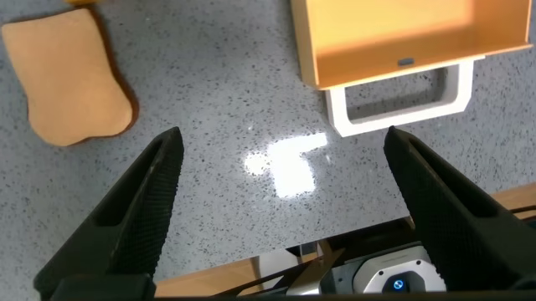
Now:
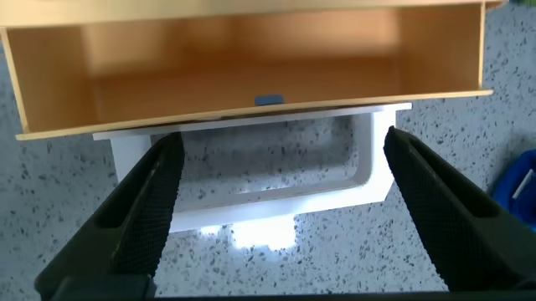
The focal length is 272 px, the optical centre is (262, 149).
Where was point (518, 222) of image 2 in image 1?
on the gripper
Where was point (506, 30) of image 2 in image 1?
out of view
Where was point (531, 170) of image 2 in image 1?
out of view
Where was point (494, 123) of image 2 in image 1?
out of view
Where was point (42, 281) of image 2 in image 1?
on the gripper
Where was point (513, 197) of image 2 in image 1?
out of view
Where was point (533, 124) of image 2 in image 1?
out of view
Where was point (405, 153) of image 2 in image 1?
on the gripper
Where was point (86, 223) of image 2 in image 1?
on the gripper
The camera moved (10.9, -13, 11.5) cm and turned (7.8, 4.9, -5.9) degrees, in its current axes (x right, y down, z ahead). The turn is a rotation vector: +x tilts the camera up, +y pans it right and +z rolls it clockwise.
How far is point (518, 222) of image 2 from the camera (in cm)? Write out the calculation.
Match in image 1: it moves with the camera, so can't triangulate
Estimated depth ≈ 7.0 cm
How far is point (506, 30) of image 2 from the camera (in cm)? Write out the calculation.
Match in image 1: out of view, so can't triangulate
Estimated depth ≈ 19.7 cm
